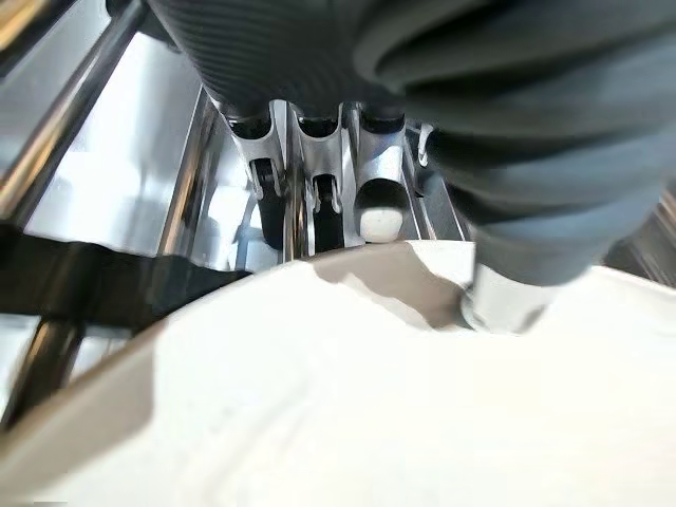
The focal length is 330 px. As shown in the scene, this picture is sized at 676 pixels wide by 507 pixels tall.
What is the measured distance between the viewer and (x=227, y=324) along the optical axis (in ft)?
0.316

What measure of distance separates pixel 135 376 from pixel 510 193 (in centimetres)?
9.6

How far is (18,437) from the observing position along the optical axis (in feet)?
0.242

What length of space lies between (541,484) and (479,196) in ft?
0.306

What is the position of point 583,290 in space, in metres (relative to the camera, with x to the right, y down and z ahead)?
(0.087, 0.007, 0.121)

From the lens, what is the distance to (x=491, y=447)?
10.4cm

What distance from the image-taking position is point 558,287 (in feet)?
0.262

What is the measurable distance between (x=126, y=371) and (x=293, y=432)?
47mm

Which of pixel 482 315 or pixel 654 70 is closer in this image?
pixel 654 70

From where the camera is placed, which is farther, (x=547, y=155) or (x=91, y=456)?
(x=91, y=456)

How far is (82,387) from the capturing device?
0.082 metres

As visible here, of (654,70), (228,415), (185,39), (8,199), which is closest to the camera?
(654,70)

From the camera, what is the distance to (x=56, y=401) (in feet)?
0.261

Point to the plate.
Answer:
(349, 401)

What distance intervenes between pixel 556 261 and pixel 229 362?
8.6cm

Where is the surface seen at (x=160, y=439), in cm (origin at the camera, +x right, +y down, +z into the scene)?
(-4.7, 4.2, 8.4)

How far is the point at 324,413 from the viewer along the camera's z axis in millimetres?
99

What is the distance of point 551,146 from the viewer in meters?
0.051
